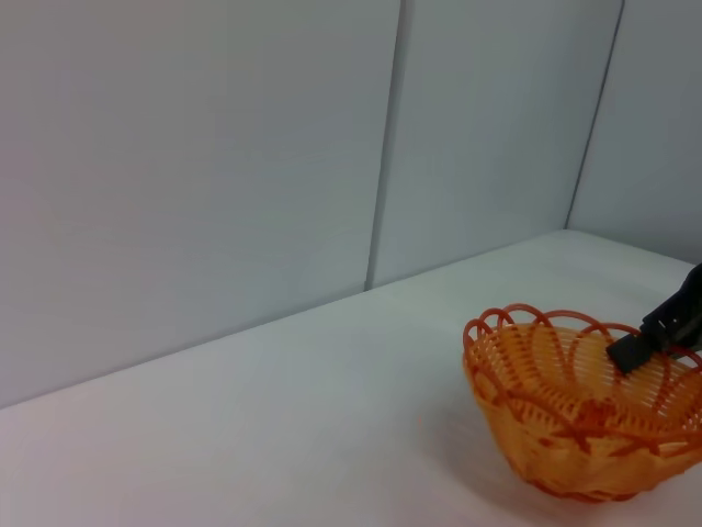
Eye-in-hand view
(1) Estimate the camera's range to the grey panelled wall near (221, 165).
Solution: around 432 mm
(2) Estimate the camera's range to the point at (357, 489).
Solution: around 348 mm
(3) Estimate the camera's range to the point at (208, 97).
Solution: around 409 mm
(4) Estimate the camera's range to the point at (644, 440).
Solution: around 296 mm
(5) Estimate the camera's range to the point at (587, 480).
Solution: around 320 mm
(6) Estimate the camera's range to the point at (539, 47).
Solution: around 681 mm
(7) I want to know how far the point at (191, 35) is from the camera.
Solution: around 386 mm
(8) how far the grey panelled wall near (221, 165) from the point at (191, 35)
Solution: around 82 mm
